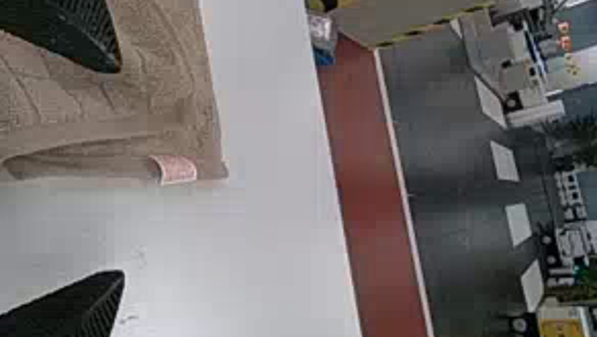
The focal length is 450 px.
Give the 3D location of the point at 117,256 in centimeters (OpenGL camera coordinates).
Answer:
(-10.7, -5.2, -26.0)

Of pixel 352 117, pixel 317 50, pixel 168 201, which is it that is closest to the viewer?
pixel 168 201

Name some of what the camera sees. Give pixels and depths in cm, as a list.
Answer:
- small pale label [178, 168]: 29.3 cm

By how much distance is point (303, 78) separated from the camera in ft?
1.602

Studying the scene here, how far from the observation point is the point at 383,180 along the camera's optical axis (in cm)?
281.2

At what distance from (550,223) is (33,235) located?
1136.7 cm

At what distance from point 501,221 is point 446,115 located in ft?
6.583

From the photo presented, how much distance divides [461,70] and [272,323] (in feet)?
19.044

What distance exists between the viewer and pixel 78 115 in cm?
23.7

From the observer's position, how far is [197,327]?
0.296 m

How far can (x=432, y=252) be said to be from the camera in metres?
3.275

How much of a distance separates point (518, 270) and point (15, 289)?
21.260 feet

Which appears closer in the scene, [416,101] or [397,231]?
[397,231]

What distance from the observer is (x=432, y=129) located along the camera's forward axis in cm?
397.9

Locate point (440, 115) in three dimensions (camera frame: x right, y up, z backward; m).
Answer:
(1.372, 0.514, -4.309)

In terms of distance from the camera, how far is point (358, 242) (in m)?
2.360

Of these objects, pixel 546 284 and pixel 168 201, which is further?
pixel 546 284

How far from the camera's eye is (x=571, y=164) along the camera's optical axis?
1329.6 cm
